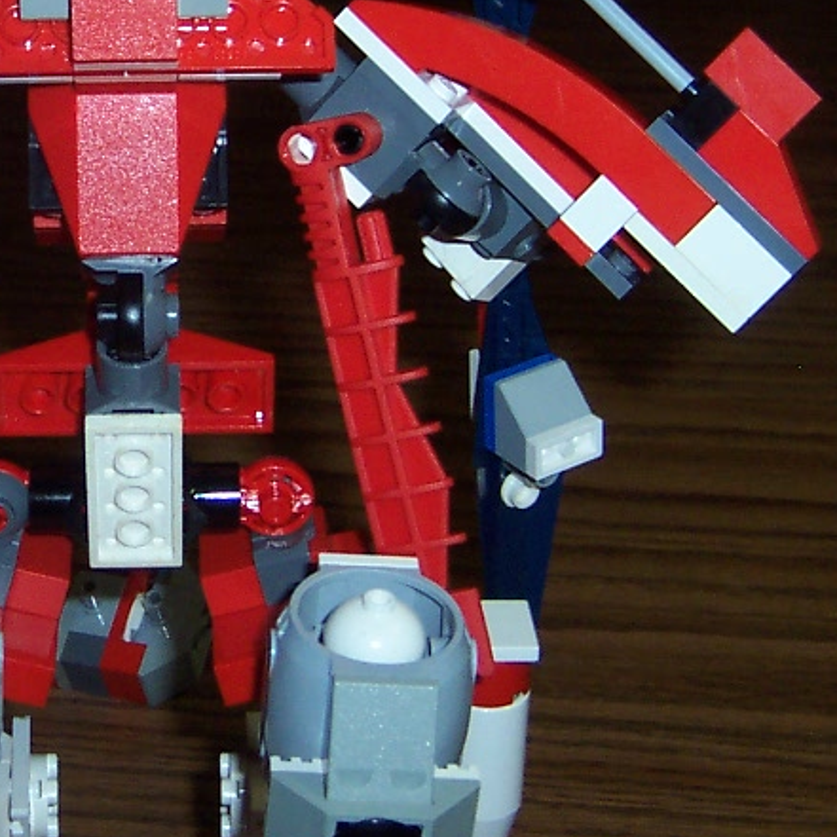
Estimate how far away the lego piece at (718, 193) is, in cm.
37.8
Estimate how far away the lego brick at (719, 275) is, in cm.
37.8
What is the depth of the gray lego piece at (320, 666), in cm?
36.8
